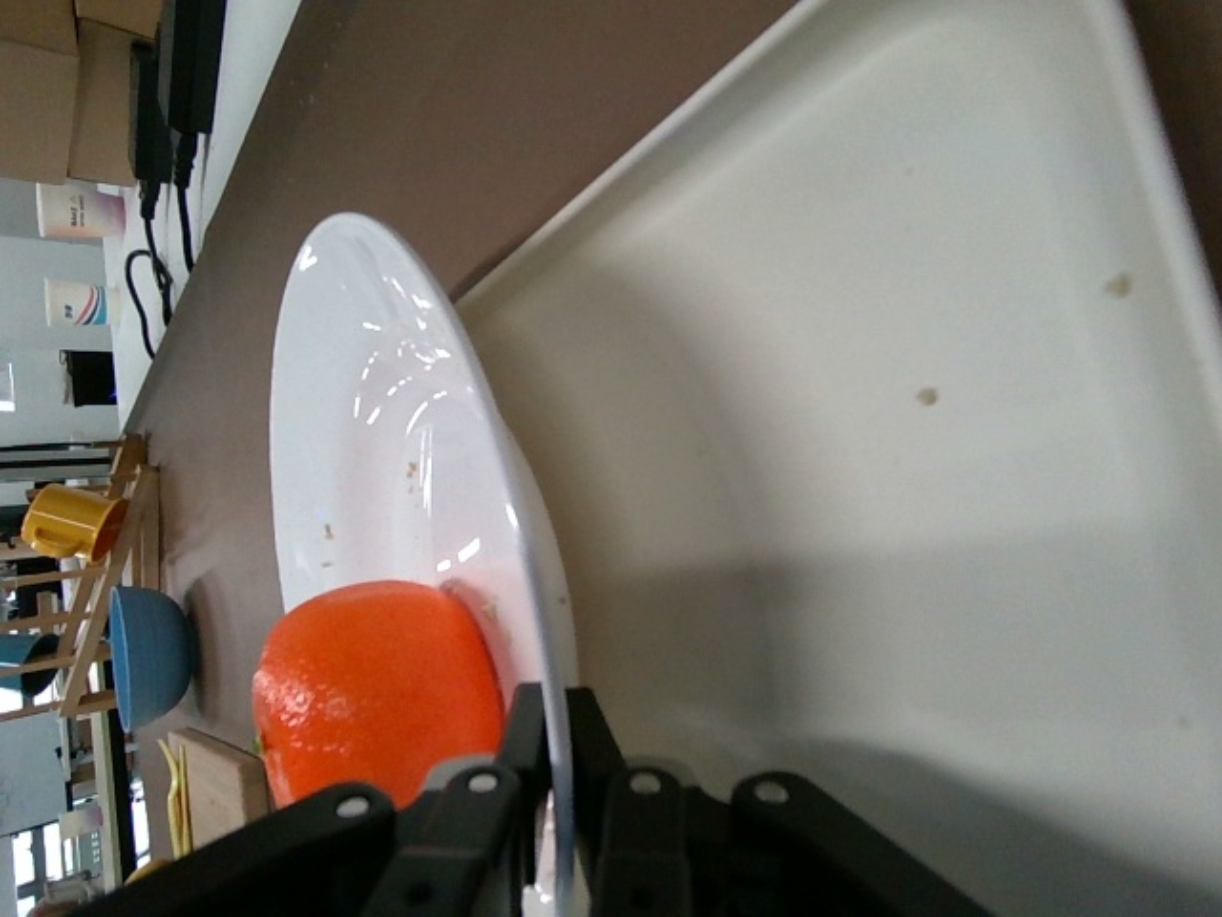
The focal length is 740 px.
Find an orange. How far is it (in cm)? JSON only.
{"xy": [373, 688], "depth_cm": 18.8}
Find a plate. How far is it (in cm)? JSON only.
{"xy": [365, 497], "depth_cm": 26.5}
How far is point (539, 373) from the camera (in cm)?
20.7
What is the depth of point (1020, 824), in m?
0.113
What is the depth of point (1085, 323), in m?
0.102
